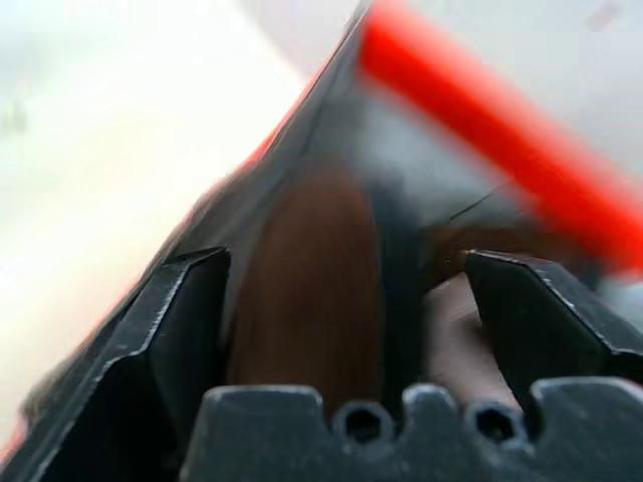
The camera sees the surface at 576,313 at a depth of 6.3 centimeters.
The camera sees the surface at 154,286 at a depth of 7.1 centimeters.
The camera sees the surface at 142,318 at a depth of 6.3 centimeters.
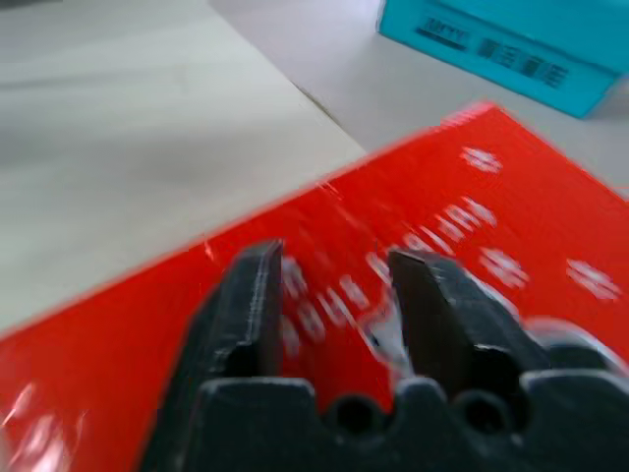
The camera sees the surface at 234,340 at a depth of 6.4 centimeters.
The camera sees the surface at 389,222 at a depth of 14.0 centimeters.
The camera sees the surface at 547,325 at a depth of 11.8 centimeters.
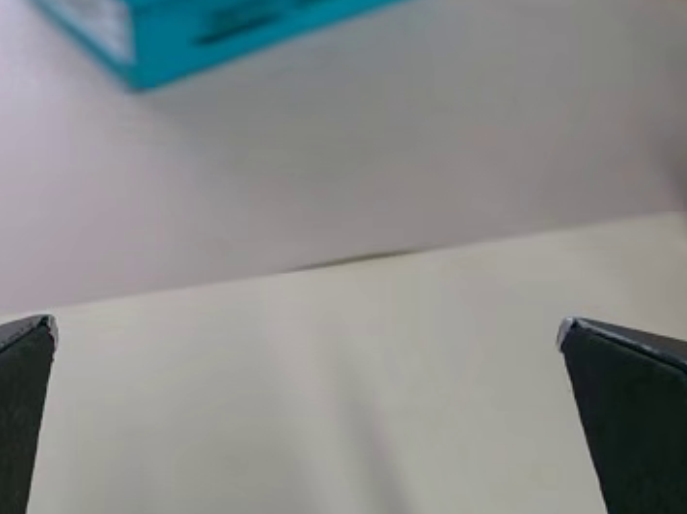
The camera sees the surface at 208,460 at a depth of 23.4 centimeters.
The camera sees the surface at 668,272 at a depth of 32.5 centimeters.
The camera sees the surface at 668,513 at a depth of 8.2 centimeters.
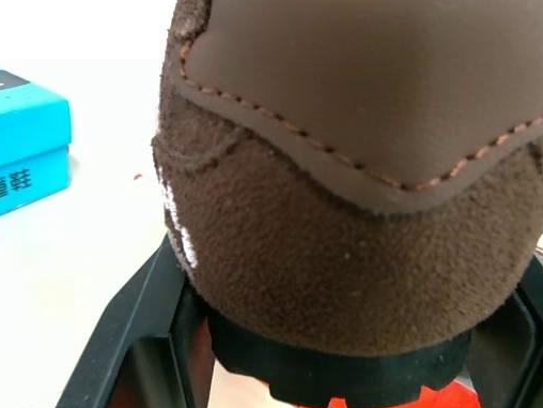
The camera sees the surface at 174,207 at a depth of 6.3 centimeters.
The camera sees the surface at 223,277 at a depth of 6.1 centimeters.
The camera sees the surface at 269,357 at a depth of 7.0 centimeters.
